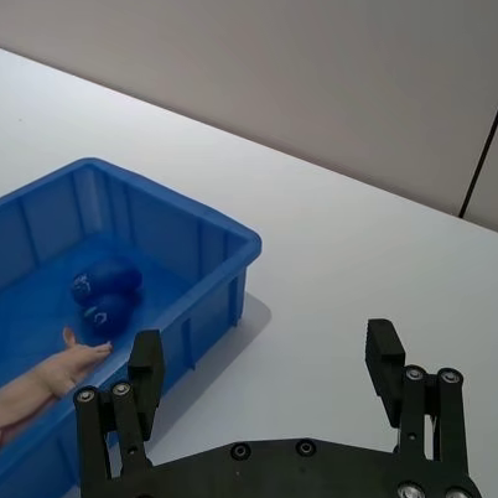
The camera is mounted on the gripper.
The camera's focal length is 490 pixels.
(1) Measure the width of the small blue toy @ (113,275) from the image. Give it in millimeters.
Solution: Something like 23 millimeters.
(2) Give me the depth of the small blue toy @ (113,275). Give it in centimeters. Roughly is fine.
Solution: Roughly 33 centimeters from the viewpoint.
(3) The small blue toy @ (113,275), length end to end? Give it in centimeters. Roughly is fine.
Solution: 5 centimeters end to end.
